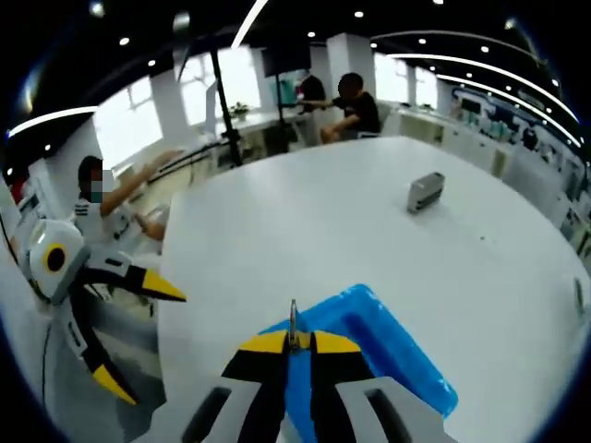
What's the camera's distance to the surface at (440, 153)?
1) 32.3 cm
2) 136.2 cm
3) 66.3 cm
3) 66.3 cm
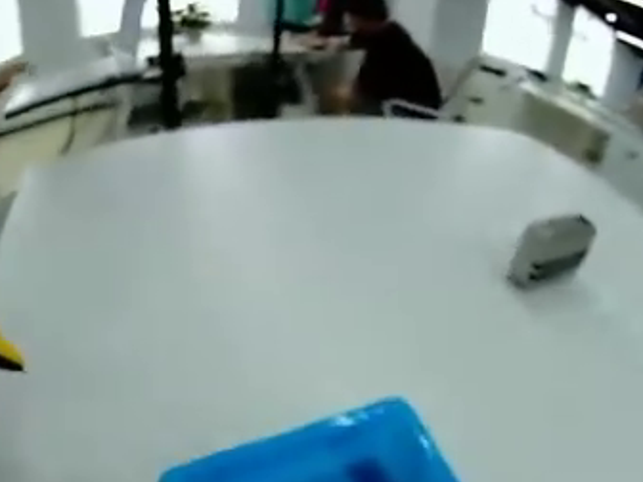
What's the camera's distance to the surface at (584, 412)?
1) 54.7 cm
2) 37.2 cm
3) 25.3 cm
3) 25.3 cm
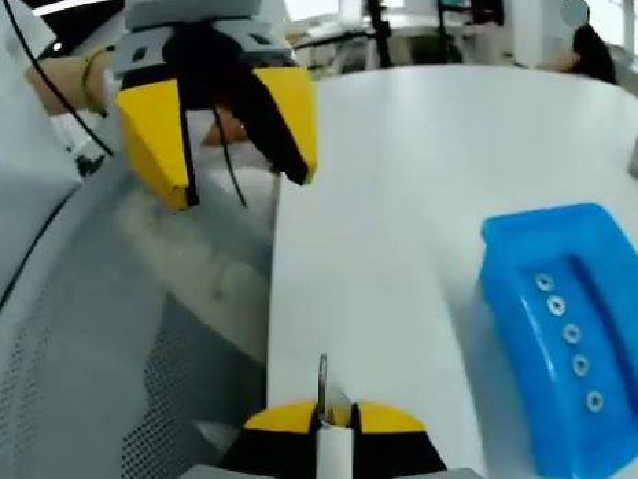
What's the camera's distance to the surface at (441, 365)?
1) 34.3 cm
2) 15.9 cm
2) 15.9 cm
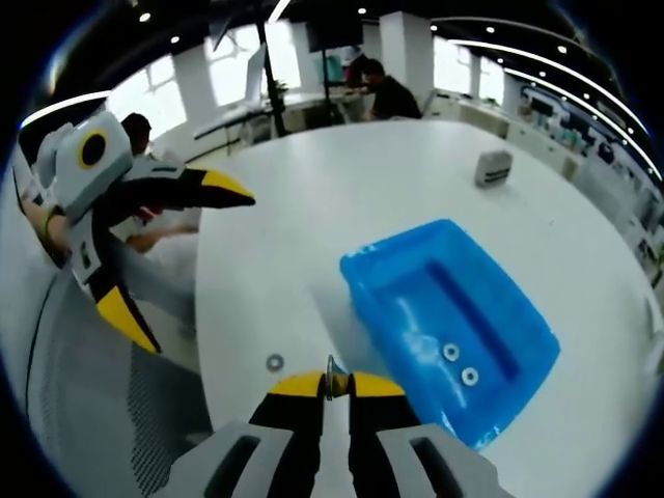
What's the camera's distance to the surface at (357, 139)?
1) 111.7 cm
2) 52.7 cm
2) 52.7 cm
